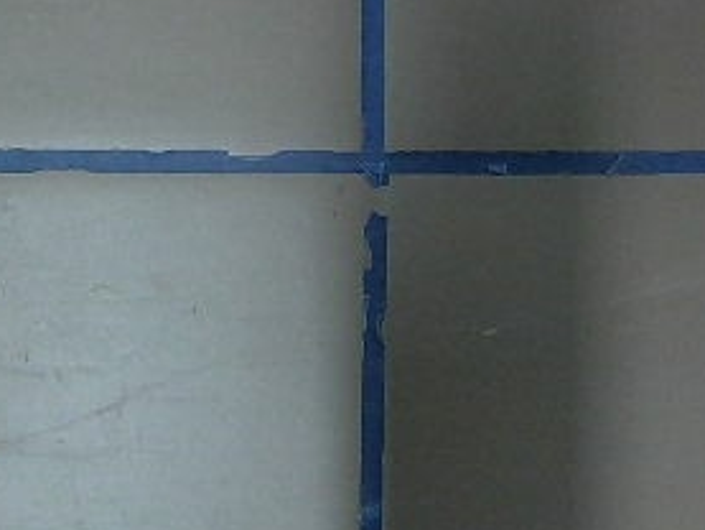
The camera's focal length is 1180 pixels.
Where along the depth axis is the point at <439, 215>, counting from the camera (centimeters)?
It's 51.0 centimeters away.
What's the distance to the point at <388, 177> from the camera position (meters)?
Maybe 0.506 meters.
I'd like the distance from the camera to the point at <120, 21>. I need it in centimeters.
Around 48.7 centimeters.
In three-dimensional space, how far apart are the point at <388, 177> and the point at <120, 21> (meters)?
Best guess: 0.131 meters.
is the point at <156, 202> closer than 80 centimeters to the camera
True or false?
true
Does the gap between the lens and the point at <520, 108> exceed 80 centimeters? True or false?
false
